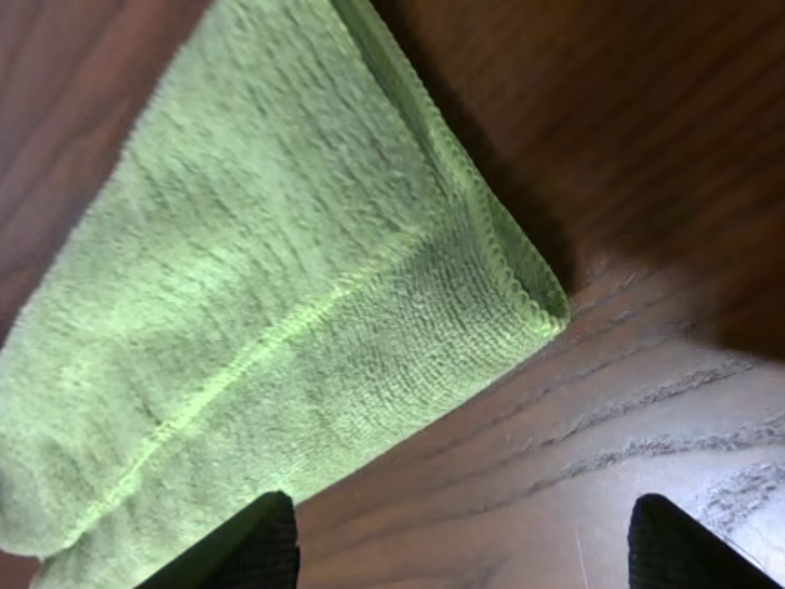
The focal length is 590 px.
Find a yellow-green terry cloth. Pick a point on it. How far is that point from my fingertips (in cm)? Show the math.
Where the fingertips would meet: at (456, 541), depth ≈ 9.5 cm
Yellow-green terry cloth: at (300, 288), depth ≈ 15.4 cm
Ahead = object depth - fingertip depth = 15.4 - 9.5 = 5.9 cm
Right of the fingertips ≈ -4.1 cm
Down from the fingertips ≈ -4.4 cm
Straight-line distance = √(ahead² + right² + down²) = √(5.9² + (-4.1)² + (-4.4)²) = 8.4 cm
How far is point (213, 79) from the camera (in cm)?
14.5
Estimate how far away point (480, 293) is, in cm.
12.9
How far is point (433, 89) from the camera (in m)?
0.133
